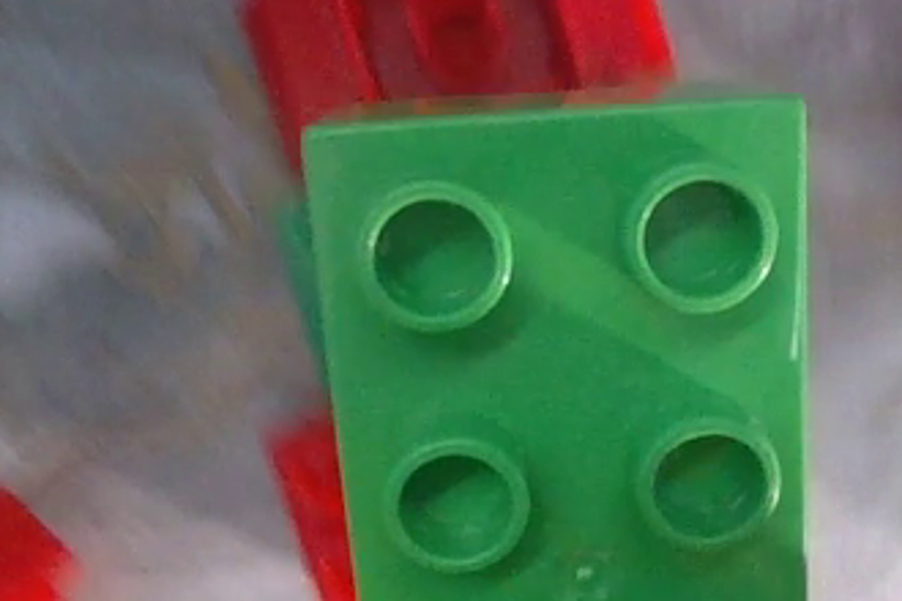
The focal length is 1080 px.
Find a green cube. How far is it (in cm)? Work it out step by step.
Location: (567, 288)
Edge pixels: (350, 531), (801, 519)
Span in pixels = √((801 - 350)² + (531 - 519)²) = 451 px
Physical span ≈ 3.2 cm
Distance = focal length × physical span / span in pixels = 1080 × 3.2 / 451 = 7.7 cm
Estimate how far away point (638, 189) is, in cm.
7.1
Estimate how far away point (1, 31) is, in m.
0.170
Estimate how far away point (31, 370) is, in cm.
17.3
